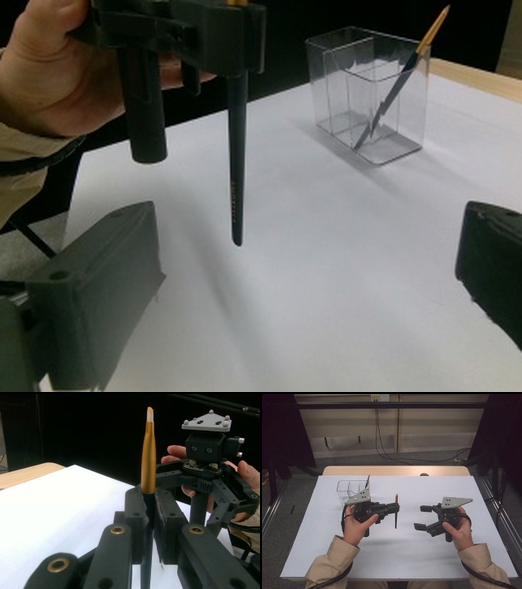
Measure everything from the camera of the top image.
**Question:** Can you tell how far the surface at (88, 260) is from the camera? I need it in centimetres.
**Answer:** Estimated at 6.9 cm.

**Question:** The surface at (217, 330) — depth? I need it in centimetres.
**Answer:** Maybe 23.1 cm.

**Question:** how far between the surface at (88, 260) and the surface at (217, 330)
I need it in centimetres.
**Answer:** About 17.9 cm, straight-line.

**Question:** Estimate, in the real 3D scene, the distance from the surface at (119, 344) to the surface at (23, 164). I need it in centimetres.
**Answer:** I get 22.7 cm.

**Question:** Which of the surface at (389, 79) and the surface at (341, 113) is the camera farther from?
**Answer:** The surface at (341, 113) sits farther back.

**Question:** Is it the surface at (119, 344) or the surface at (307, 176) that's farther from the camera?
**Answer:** The surface at (307, 176), I'd say.

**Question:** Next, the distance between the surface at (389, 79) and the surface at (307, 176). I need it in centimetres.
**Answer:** About 11.5 cm apart.

